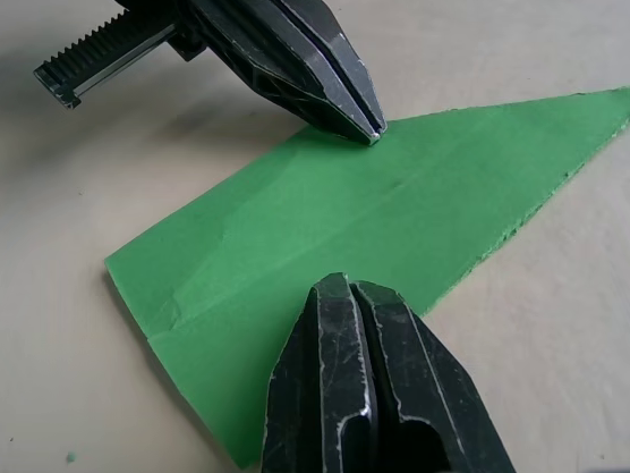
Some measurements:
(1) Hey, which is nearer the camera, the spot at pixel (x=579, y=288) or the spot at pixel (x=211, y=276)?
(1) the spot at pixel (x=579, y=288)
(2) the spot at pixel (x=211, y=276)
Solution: (1)
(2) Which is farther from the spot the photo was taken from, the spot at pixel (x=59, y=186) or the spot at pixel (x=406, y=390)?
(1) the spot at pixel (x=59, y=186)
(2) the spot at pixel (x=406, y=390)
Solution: (1)
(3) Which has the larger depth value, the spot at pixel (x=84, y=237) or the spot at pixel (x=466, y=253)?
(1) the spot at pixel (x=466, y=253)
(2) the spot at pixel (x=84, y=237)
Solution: (2)
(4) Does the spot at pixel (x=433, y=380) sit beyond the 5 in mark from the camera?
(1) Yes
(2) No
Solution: (2)
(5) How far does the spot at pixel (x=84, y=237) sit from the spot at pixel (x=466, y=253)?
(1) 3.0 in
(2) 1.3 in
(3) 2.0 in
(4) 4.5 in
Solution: (4)
